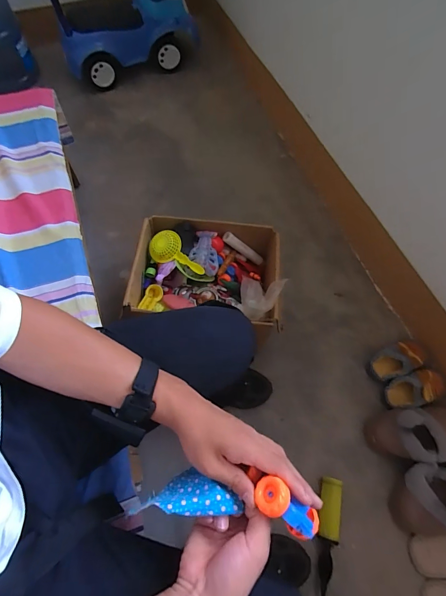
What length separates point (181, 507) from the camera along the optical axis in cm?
33.0

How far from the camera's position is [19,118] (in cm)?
82.4

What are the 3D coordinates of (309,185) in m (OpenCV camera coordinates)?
(0.312, -0.408, 1.188)

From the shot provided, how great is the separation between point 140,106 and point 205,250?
0.906 m

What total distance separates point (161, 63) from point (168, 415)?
154.6cm

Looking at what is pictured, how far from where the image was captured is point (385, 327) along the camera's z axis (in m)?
0.981

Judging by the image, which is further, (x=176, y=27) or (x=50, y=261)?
(x=176, y=27)

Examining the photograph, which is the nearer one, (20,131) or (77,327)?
(77,327)

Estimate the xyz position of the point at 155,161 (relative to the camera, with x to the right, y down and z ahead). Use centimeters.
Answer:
(-26.0, -52.6, 123.2)

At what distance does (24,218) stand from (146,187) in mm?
574

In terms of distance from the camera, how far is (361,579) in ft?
2.433

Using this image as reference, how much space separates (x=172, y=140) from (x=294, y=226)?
60.2 centimetres

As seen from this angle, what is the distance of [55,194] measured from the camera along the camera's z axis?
0.744 metres

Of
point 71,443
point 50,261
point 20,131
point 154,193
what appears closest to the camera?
point 71,443

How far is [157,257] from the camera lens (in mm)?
827

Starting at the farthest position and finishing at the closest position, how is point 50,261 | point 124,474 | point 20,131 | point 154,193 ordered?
point 154,193, point 20,131, point 50,261, point 124,474

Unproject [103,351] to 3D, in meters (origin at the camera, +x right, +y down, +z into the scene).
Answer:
(-0.133, 0.059, 0.361)

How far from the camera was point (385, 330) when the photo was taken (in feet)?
3.205

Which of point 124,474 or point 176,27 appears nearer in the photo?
point 124,474

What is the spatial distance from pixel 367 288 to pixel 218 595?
918mm

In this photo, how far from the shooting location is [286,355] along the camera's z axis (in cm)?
96.1

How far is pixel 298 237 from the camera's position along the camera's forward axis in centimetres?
113.6

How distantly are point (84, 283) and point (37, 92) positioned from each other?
0.638m
